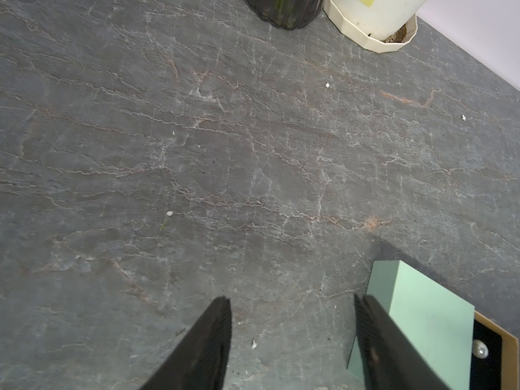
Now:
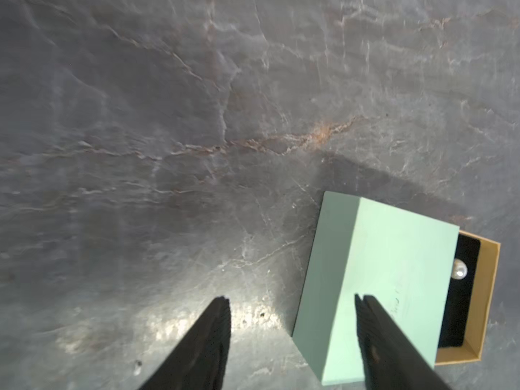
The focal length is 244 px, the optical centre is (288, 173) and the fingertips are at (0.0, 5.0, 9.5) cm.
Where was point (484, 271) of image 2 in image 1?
[508, 365]
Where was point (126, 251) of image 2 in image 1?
[263, 263]
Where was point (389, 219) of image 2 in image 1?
[419, 280]
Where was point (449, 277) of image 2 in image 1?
[470, 351]
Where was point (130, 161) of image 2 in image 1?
[275, 215]
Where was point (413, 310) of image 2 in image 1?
[440, 362]
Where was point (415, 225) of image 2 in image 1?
[438, 291]
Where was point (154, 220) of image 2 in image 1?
[279, 250]
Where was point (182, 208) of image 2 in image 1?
[293, 247]
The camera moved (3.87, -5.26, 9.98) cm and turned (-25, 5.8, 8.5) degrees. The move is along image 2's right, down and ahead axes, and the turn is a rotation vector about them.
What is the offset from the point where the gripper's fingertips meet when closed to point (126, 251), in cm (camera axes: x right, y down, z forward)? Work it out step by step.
Match in image 1: (263, 263)
Lens distortion: small
Corrected for the turn = (263, 263) rotated by (25, -5.8, -8.5) degrees = (245, 158)
Parallax in x = 245 - 126 = 119 px
Pixels from centre = 245 - 288 = -43 px
Depth = (focal length × move right - pixels from centre × move ahead) / parallax = (244 × 3.87 - (-43) × 9.98) / 119 = (944.28 - (-429.14)) / 119 = 1373.42 / 119 = 11.5 cm
Right of the camera ≈ -7.7 cm
Down from the camera ≈ 3.4 cm
From the fingertips = (right, down, depth) - fingertips = (-7.7, 3.4, 11.5) - (0.0, 5.0, 9.5) = (-7.7, -1.6, 2.0) cm
Between the fingers? no
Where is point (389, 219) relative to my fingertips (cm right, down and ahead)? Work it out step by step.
Match in image 1: (419, 280)
Lens distortion: small, but non-square pixels can throw off triangulation
Estimated depth ≈ 13.9 cm
Right of the camera = (x - centre x) × depth / focal length = (389 - 288) × 13.9 / 244 = 5.8 cm
Down from the camera = (y - centre y) × depth / focal length = (219 - 173) × 13.9 / 244 = 2.6 cm
From the fingertips = (right, down, depth) - fingertips = (5.8, 2.6, 13.9) - (0.0, 5.0, 9.5) = (5.8, -2.4, 4.4) cm
Between the fingers? no
